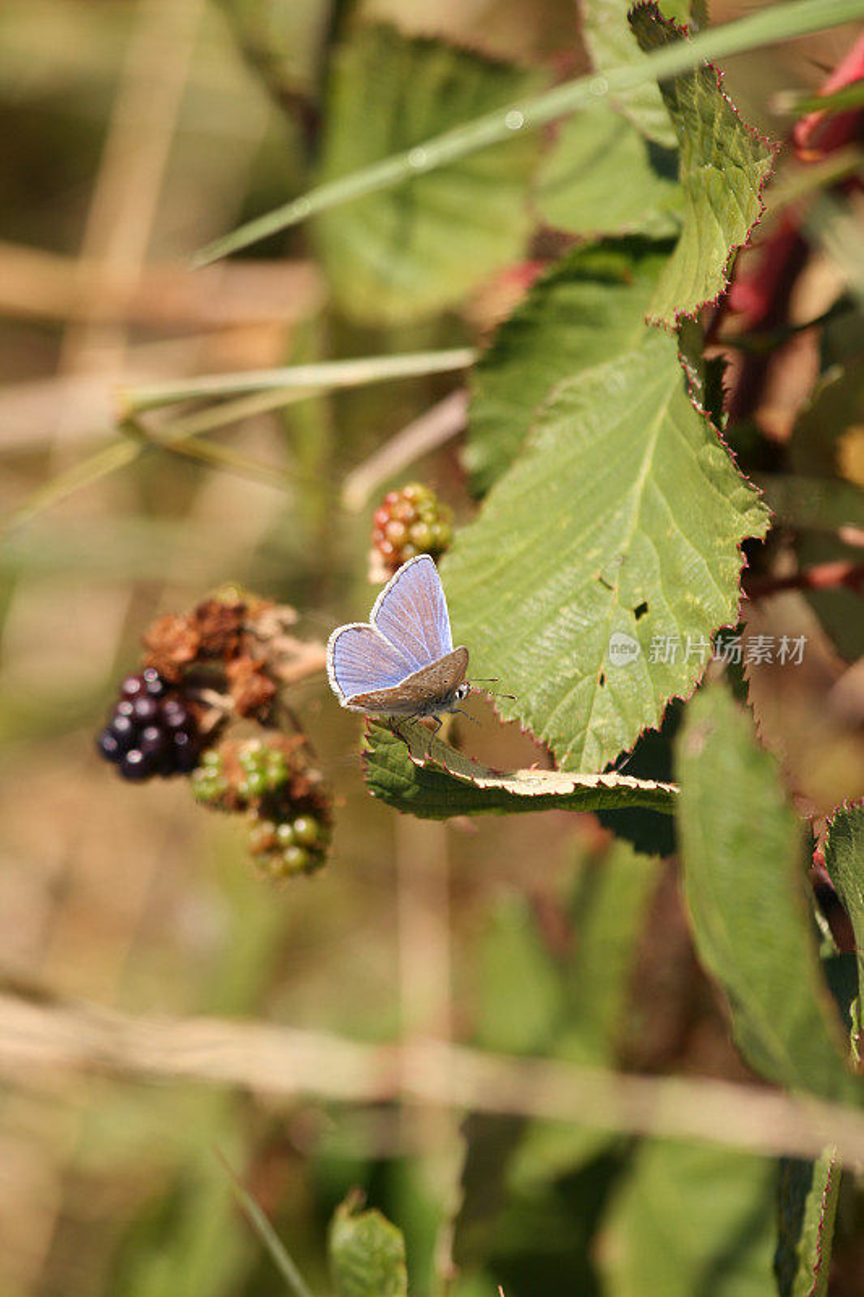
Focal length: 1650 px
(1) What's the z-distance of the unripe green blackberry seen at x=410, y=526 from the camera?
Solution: 21.7 centimeters
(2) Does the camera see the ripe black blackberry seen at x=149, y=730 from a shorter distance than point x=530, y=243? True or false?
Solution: true
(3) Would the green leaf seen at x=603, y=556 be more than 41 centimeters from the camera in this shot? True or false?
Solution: false
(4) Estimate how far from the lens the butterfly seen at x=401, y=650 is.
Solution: 19.7 centimeters
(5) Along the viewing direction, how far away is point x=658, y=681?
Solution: 19.3 centimeters
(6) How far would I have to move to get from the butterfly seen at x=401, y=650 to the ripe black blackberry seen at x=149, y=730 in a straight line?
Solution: 4.4 centimeters
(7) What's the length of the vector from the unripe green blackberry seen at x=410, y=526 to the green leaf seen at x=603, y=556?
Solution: 2.8 centimeters
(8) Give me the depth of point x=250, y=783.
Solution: 21.4 centimeters
